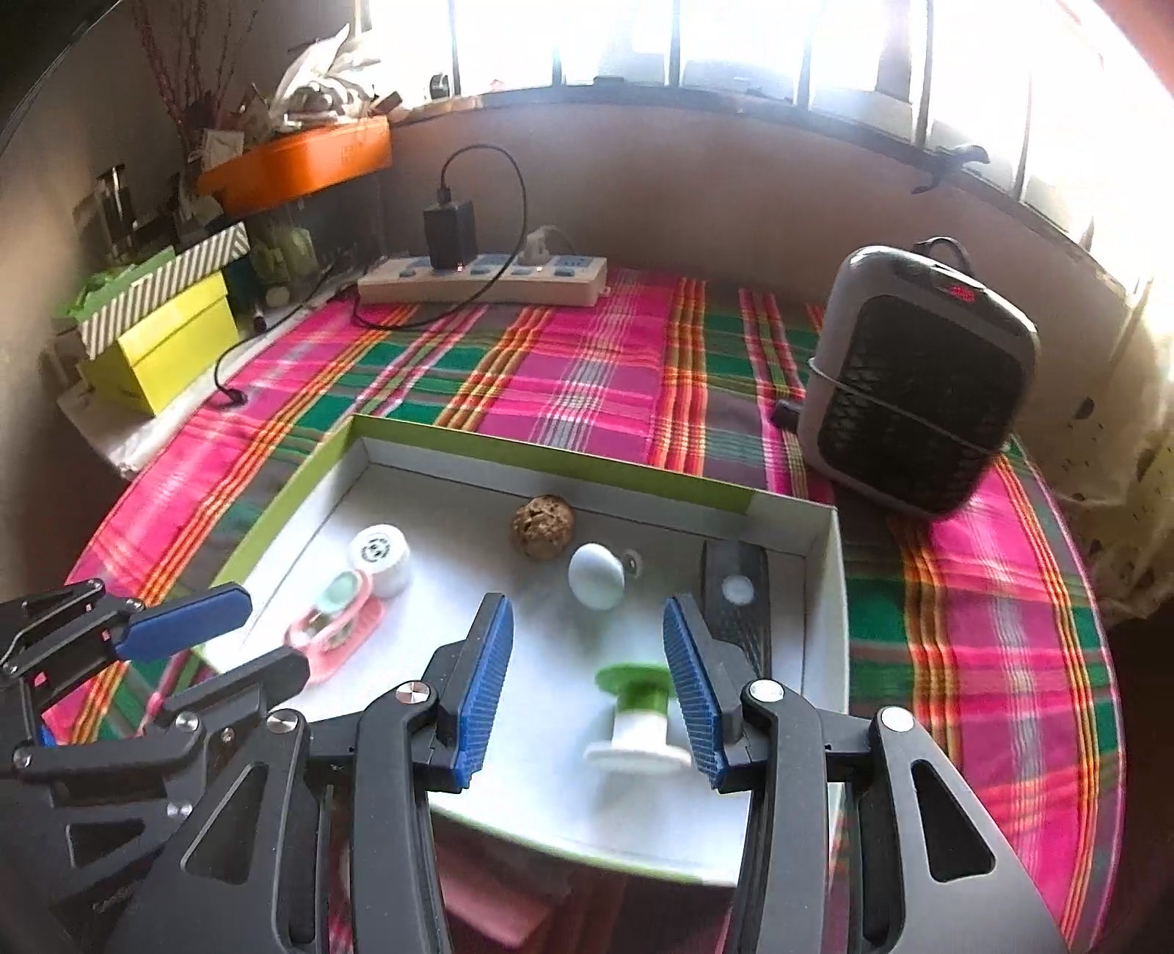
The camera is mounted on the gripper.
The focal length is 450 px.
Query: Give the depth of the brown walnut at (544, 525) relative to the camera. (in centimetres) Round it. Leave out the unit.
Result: 18
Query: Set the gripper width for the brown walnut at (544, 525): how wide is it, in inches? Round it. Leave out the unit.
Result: 1
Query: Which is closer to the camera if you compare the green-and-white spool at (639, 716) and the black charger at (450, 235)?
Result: green-and-white spool
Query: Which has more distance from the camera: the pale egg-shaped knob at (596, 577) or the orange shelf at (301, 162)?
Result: orange shelf
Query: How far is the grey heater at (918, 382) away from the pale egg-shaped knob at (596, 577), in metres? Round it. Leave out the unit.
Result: 0.17
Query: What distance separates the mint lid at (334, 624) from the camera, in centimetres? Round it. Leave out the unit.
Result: 15
